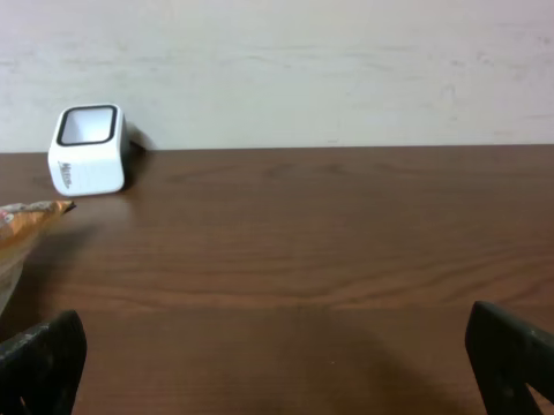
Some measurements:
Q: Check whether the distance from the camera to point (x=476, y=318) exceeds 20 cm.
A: no
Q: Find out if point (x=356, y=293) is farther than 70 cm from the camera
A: no
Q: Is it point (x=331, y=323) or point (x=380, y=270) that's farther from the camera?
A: point (x=380, y=270)
